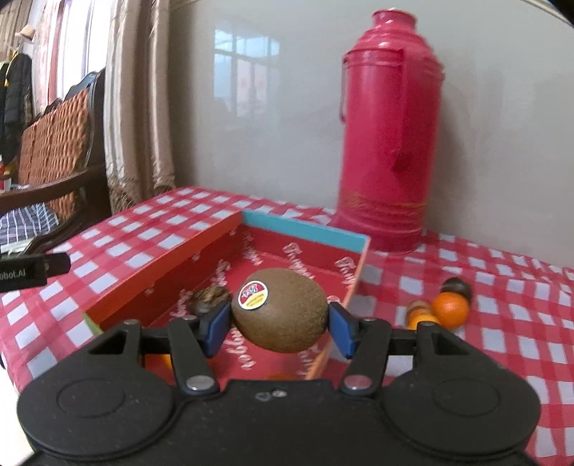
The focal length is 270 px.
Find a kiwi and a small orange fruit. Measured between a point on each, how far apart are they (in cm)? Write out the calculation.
Kiwi: at (290, 321), depth ≈ 11.7 cm
Small orange fruit: at (451, 306), depth ≈ 21.6 cm
Offset in the image plane ≈ 16.5 cm
Depth offset = 21.6 - 11.7 = 9.9 cm
Total distance = √(offset in the image plane² + depth offset²) = √(16.5² + 9.9²) = 19.2 cm
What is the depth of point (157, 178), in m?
0.642
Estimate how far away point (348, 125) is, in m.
0.346
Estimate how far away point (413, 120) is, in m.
0.255
